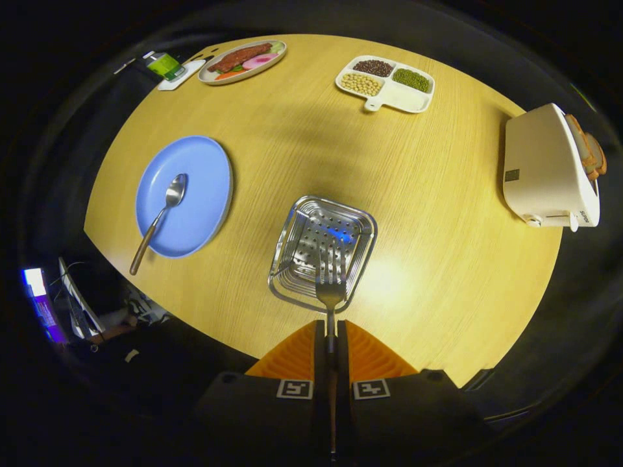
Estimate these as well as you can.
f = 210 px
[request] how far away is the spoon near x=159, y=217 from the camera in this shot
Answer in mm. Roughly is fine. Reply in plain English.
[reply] Roughly 304 mm from the viewpoint.
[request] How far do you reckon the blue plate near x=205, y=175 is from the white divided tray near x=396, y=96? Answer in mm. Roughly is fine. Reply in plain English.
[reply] approx 335 mm
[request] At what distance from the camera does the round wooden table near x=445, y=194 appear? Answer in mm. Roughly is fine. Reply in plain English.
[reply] Approximately 256 mm.
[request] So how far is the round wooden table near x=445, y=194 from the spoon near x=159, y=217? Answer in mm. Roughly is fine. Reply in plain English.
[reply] I get 459 mm.
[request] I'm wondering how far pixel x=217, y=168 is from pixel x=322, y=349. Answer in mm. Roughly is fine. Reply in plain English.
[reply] They're about 302 mm apart.
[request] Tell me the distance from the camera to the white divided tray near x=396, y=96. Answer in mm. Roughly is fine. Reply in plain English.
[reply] 253 mm, roughly.
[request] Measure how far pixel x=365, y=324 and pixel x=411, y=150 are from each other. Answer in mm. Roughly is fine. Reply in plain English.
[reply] The distance is about 298 mm.
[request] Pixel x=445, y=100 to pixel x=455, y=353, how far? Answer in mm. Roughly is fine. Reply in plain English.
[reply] Roughly 525 mm in a straight line.
